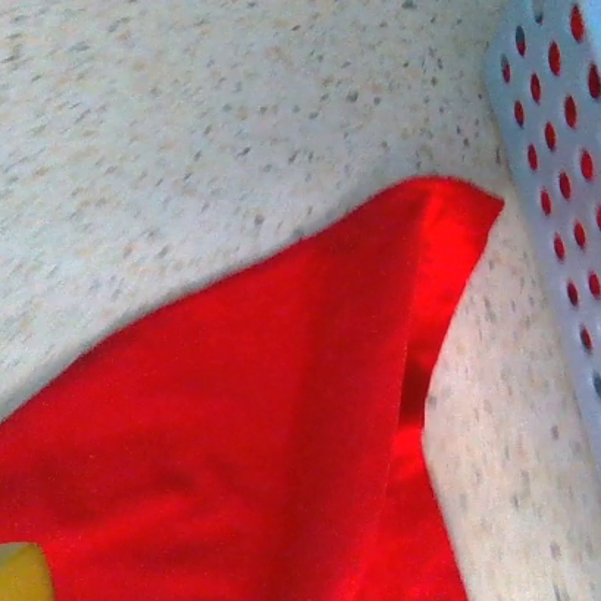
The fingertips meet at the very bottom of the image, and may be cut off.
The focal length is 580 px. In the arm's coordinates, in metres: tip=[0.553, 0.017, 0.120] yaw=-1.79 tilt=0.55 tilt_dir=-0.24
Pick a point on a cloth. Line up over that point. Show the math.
Cloth: at (218, 481)
Going straight down, the gripper lands at: (330, 493)
Error right in the image ≈ -0.039 m
Error up in the image ≈ 0.003 m
Image right, in the arm's axes = (cos(yaw), sin(yaw)) = (cos(-1.79), sin(-1.79)) = (-0.217, -0.976)
Image up, in the arm's axes = (-sin(yaw), cos(yaw)) = (0.976, -0.217)
Move = error right · image right + error up · image up = -0.039 · (-0.217, -0.976) + 0.003 · (0.976, -0.217) = (0.011, 0.037) m
Goal = tip + move = (0.553, 0.017) + (0.011, 0.037) = (0.564, 0.054) m
Distance to move = √(0.011² + 0.037²) = 0.039 m
Lined up before the move (within 0.02 m)? 0.039 ≥ 0.02, so no
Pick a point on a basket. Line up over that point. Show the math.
Basket: at (581, 160)
Going straight down, the gripper lands at: (330, 493)
Error right in the image ≈ 0.064 m
Error up in the image ≈ 0.089 m
Image right, in the arm's axes = (cos(yaw), sin(yaw)) = (cos(-1.79), sin(-1.79)) = (-0.217, -0.976)
Image up, in the arm's axes = (-sin(yaw), cos(yaw)) = (0.976, -0.217)
Move = error right · image right + error up · image up = 0.064 · (-0.217, -0.976) + 0.089 · (0.976, -0.217) = (0.073, -0.082) m
Goal = tip + move = (0.553, 0.017) + (0.073, -0.082) = (0.626, -0.065) m
Distance to move = √(0.073² + (-0.082)²) = 0.110 m
Lined up before the move (within 0.02 m)? 0.110 ≥ 0.02, so no
